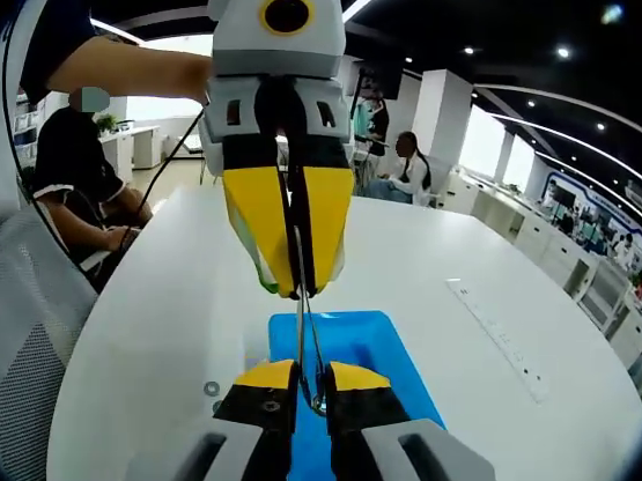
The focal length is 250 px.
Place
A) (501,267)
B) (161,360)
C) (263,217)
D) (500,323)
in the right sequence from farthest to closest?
(501,267) > (500,323) > (161,360) > (263,217)

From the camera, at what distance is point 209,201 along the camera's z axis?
54.7 centimetres

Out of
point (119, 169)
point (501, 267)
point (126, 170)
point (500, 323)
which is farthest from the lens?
point (126, 170)

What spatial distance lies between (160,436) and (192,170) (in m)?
3.83

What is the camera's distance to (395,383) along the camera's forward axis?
0.646ft

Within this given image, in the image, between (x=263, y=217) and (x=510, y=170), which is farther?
(x=510, y=170)

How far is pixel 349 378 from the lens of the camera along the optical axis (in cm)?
8.6

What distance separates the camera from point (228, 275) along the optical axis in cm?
32.6

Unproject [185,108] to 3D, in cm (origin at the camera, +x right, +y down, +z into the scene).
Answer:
(-231.9, -234.5, 332.8)

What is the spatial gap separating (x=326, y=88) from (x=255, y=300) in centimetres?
25.4

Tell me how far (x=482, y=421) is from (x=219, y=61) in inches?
15.44

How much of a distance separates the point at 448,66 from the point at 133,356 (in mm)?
4732

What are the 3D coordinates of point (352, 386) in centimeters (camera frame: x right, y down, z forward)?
(1.2, 5.5, 8.1)

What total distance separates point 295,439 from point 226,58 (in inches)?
10.80

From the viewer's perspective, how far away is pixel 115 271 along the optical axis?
0.27 m

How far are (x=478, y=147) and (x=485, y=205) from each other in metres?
2.45

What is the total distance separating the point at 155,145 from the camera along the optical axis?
315.5 centimetres

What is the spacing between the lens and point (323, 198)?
0.314ft

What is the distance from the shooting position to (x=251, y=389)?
7.5 centimetres

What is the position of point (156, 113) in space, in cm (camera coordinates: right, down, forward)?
(-289.0, -231.4, 320.3)

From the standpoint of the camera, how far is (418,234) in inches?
24.04

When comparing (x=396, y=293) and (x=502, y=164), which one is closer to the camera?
(x=396, y=293)
